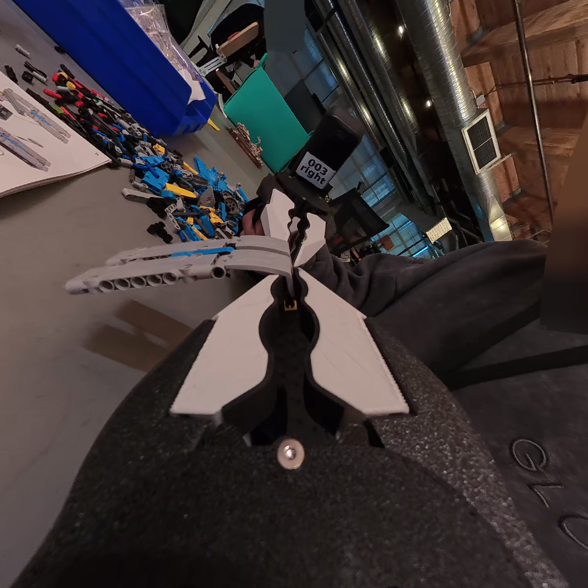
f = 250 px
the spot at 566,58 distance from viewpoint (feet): 8.1
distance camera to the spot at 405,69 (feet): 13.5
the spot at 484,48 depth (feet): 9.3
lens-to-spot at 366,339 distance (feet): 0.3
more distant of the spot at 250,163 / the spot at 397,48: spot at 397,48
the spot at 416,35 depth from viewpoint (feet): 9.5
